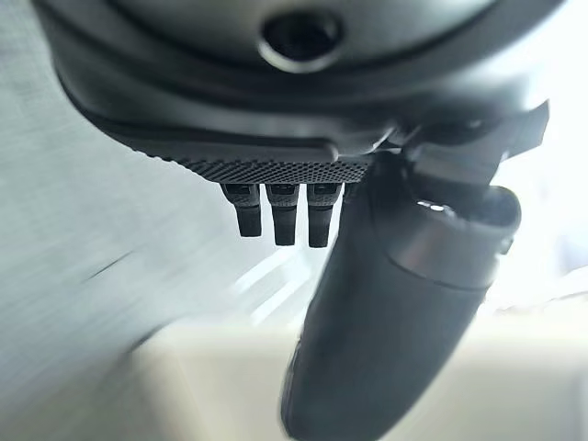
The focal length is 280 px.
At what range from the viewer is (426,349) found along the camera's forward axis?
7.2cm

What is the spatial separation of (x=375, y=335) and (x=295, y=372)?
3.6 centimetres

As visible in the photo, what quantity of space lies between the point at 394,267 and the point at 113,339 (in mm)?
716

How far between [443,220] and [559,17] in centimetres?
3.7

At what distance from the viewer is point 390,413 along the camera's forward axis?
0.267 ft

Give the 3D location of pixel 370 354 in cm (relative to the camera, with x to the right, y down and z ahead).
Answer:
(1.7, 3.4, 7.7)

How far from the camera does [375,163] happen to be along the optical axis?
2.60 inches

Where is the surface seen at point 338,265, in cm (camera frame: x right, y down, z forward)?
(0.8, 0.9, 7.4)

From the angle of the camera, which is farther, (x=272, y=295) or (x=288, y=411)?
(x=272, y=295)

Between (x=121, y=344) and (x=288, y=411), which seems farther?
(x=121, y=344)

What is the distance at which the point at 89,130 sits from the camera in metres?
0.617

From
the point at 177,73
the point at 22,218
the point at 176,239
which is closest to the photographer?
the point at 177,73

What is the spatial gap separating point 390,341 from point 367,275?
20 mm

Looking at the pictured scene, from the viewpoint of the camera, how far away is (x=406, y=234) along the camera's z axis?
0.206 feet

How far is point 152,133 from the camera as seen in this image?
2.42 inches

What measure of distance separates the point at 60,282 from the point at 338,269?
0.680 m

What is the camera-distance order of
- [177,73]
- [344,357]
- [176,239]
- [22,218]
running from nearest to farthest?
[177,73] < [344,357] < [22,218] < [176,239]

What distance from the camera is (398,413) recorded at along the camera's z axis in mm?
81

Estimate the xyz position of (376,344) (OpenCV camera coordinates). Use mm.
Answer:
(19, 31, 75)

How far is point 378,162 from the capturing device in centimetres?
6.5

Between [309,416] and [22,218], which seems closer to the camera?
[309,416]

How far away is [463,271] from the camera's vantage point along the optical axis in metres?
0.063

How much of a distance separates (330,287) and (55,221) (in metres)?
0.690
